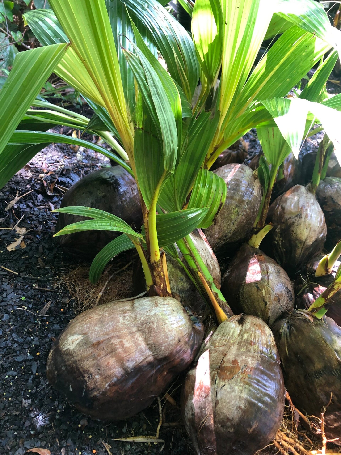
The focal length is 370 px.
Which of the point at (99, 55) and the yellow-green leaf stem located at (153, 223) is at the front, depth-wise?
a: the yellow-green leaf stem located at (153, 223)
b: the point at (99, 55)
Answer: b
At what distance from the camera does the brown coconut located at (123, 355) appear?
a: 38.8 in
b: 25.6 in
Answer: b
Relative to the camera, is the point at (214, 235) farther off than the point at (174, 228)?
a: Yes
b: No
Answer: a
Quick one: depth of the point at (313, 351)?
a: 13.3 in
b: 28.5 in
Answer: b
